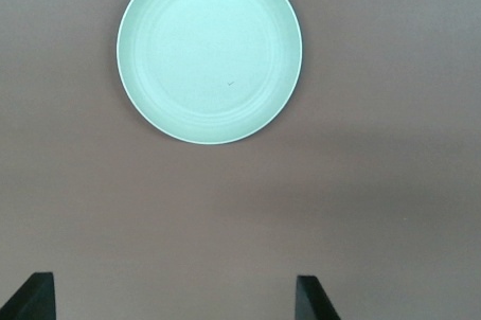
To line the gripper up with the green plate @ (209, 49), it should move 1.8cm right and 12.6cm up.
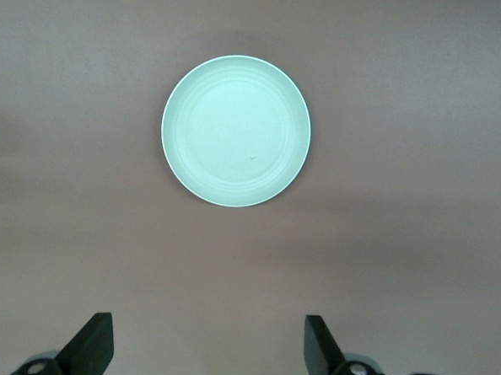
To line the gripper up with the green plate @ (236, 131), it should move 1.9cm right and 13.2cm up.
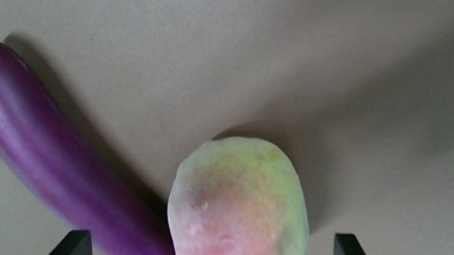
To line the gripper up with the purple eggplant @ (49, 143), it should move 8.8cm left and 2.8cm up.
